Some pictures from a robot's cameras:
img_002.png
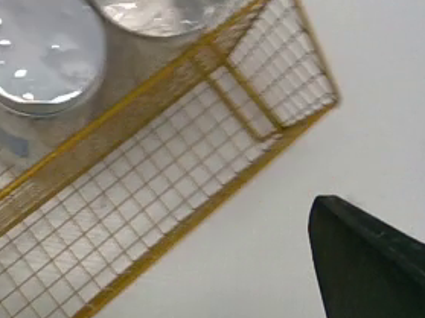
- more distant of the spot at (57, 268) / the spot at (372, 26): the spot at (372, 26)
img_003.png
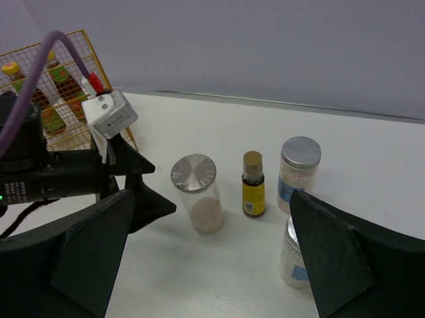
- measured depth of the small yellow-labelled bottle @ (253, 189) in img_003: 16.5 inches
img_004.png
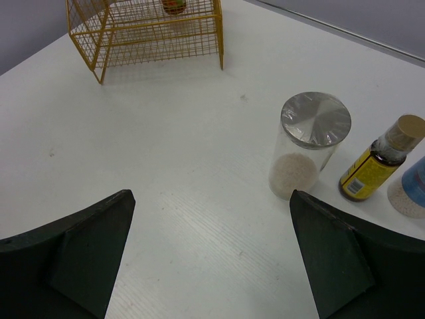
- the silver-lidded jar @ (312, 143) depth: 9.7 inches
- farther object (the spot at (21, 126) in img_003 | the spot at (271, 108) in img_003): the spot at (271, 108) in img_003
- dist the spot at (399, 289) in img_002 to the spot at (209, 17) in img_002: 7.1 inches
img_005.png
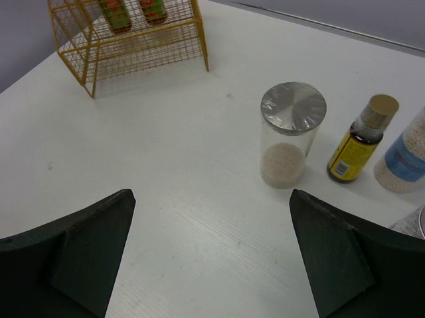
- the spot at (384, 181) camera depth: 14.2 inches
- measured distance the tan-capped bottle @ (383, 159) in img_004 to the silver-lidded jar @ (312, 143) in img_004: 3.8 inches
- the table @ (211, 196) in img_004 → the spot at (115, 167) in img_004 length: 6.6 inches
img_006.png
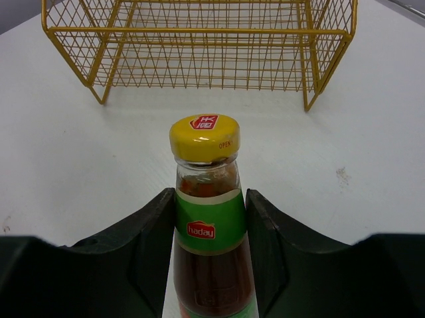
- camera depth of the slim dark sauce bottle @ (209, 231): 4.8 inches
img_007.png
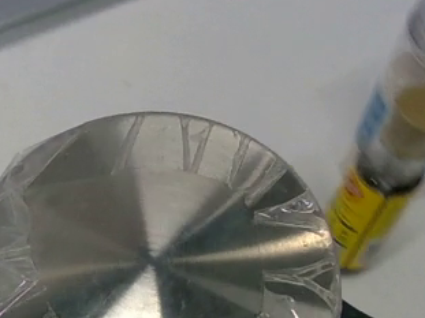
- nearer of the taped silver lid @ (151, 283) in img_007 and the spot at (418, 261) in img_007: the taped silver lid @ (151, 283) in img_007
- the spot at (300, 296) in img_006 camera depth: 2.4 inches
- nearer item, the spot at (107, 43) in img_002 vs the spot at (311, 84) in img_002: the spot at (107, 43) in img_002
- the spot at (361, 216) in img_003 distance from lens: 18.0 inches
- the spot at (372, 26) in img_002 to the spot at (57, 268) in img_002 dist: 12.6 inches
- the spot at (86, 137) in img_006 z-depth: 12.1 inches
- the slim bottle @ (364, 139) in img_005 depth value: 11.6 inches
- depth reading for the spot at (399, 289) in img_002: 3.9 inches
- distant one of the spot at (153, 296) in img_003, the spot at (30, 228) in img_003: the spot at (30, 228) in img_003
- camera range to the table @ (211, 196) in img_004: 15.3 inches
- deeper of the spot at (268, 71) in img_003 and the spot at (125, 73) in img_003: the spot at (125, 73) in img_003
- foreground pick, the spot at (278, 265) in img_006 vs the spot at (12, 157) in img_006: the spot at (278, 265) in img_006
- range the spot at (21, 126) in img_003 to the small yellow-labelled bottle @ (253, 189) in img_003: 12.3 inches
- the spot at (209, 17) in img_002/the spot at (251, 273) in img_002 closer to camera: the spot at (209, 17) in img_002
